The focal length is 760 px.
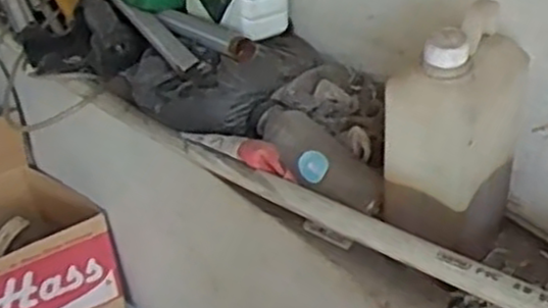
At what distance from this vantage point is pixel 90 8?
840mm

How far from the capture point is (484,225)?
1.971ft

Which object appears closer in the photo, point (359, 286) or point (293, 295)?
point (359, 286)

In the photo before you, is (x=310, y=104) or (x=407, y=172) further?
(x=310, y=104)

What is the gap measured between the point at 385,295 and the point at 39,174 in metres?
0.764

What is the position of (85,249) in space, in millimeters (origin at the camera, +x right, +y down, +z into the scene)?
(-258, 131, 1040)

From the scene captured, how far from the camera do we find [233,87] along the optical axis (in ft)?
2.273

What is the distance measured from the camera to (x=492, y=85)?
50.5cm

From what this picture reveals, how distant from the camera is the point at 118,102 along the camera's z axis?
805 mm

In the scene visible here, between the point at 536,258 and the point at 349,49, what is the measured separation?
0.851ft

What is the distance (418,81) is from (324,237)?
0.206 metres

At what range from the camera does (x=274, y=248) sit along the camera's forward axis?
71.6cm

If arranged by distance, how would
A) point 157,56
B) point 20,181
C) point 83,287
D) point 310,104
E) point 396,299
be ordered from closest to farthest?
point 396,299 < point 310,104 < point 157,56 < point 83,287 < point 20,181

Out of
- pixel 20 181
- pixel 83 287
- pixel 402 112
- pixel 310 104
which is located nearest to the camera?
pixel 402 112

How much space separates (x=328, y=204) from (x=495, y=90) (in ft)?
0.564

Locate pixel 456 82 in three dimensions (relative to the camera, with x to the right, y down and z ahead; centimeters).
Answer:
(11.8, -4.6, 49.4)

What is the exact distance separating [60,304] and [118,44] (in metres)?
0.414

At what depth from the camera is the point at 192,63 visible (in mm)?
709

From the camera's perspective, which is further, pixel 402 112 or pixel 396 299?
pixel 396 299

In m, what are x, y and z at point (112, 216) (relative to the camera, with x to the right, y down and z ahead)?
(-0.215, 0.084, 1.015)

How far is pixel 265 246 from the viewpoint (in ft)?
2.401

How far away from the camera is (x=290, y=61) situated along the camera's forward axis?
71.7cm

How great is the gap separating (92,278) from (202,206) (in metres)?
0.357
